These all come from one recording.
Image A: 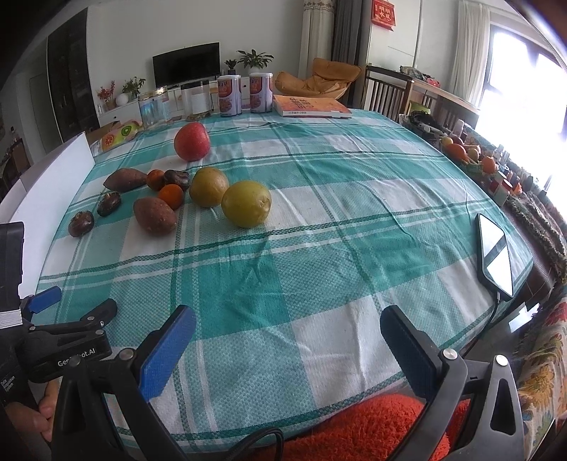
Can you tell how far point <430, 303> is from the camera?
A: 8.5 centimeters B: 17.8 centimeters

B: 17.8 centimeters

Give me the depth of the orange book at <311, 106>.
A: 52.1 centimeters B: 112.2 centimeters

A: 52.1 centimeters

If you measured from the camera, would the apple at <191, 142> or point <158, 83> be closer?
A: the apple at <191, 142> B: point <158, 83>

A: the apple at <191, 142>

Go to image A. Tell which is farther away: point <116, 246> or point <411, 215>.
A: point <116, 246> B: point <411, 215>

B: point <411, 215>

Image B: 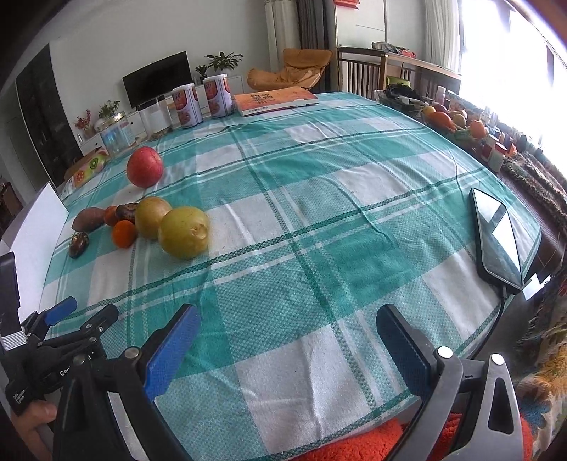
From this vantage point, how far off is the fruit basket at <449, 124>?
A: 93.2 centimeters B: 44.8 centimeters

B: 44.8 centimeters

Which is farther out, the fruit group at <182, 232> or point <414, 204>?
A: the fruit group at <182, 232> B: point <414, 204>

B: point <414, 204>

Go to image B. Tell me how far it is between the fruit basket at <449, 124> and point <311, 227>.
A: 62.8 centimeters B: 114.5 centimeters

A: 62.8 centimeters

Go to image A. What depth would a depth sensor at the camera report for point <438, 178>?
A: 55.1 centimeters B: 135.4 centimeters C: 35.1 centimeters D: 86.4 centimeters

C: 35.1 centimeters

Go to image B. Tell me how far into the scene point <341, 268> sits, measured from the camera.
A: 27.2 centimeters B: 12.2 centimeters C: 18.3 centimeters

C: 18.3 centimeters

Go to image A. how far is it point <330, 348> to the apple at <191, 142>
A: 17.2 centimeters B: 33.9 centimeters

B: 33.9 centimeters

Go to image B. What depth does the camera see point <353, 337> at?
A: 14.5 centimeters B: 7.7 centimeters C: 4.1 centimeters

A: 14.5 centimeters

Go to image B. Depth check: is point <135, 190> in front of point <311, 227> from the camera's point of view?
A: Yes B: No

B: No

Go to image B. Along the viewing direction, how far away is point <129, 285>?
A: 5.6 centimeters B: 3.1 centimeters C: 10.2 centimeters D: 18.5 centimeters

D: 18.5 centimeters

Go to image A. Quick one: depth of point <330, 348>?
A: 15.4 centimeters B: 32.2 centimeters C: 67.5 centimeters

A: 15.4 centimeters

